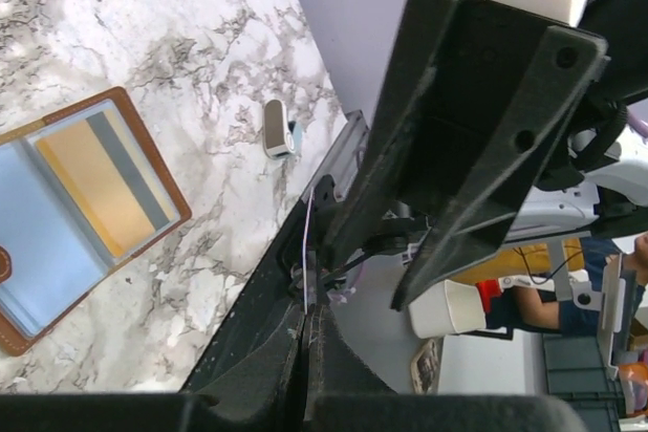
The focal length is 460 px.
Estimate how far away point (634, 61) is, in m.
0.229
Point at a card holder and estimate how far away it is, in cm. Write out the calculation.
Position in the image: (43, 204)
Edge pixels: (2, 135), (72, 306)
Apparent span = √((72 - 2)² + (306 - 135)²) = 185 px
Physical span ≈ 10.6 cm
Distance = focal length × physical span / apparent span = 460 × 10.6 / 185 = 26.4 cm
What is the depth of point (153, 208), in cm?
32.3
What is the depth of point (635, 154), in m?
0.373
